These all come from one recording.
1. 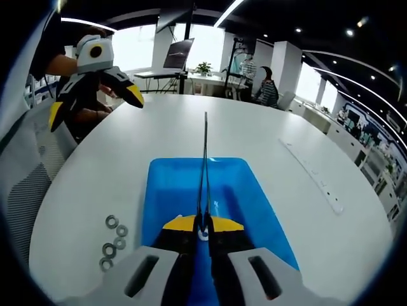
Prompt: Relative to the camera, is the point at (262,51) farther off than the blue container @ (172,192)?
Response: Yes.

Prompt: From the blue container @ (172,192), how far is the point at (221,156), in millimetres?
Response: About 131 millimetres.

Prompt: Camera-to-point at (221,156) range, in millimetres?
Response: About 268 millimetres.

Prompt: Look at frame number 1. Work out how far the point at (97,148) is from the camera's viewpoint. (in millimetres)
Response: About 229 millimetres.

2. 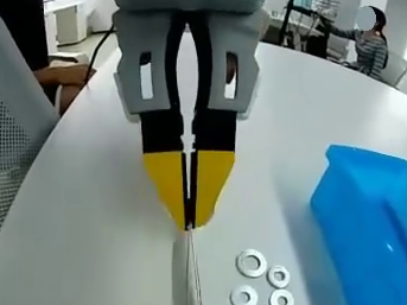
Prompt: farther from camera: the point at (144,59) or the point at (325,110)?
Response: The point at (325,110).

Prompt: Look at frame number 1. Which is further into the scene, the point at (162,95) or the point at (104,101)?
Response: The point at (104,101).

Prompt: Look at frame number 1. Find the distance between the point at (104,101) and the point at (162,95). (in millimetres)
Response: About 3017 millimetres.

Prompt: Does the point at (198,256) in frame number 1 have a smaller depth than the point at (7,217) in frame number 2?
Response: Yes.

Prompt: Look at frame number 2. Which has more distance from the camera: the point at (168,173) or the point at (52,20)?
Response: The point at (52,20).

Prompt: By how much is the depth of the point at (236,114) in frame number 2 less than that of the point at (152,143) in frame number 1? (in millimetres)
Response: 138 millimetres.

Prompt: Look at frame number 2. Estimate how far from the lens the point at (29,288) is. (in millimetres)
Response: About 105 millimetres.

